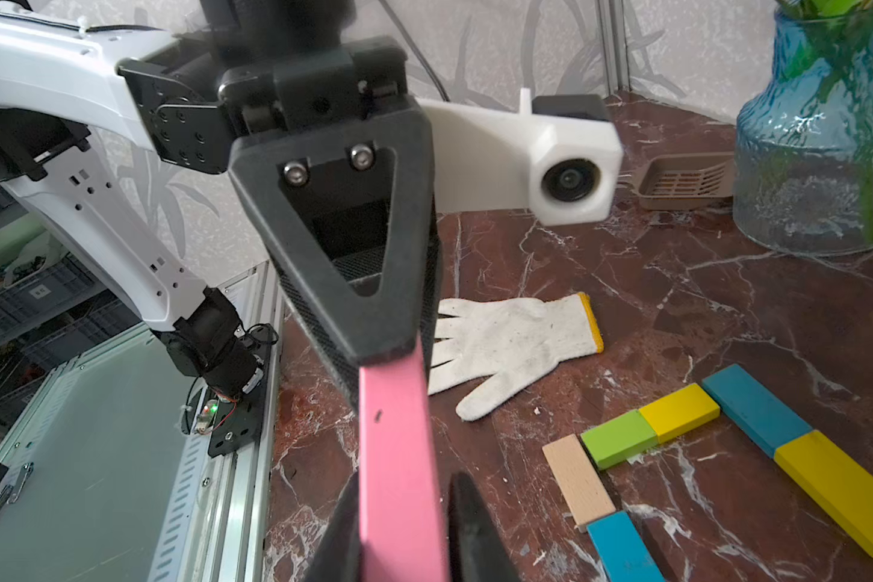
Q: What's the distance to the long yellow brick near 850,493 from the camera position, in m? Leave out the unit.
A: 0.24
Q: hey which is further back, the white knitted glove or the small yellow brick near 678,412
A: white knitted glove
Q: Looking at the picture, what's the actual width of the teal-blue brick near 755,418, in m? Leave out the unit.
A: 0.04
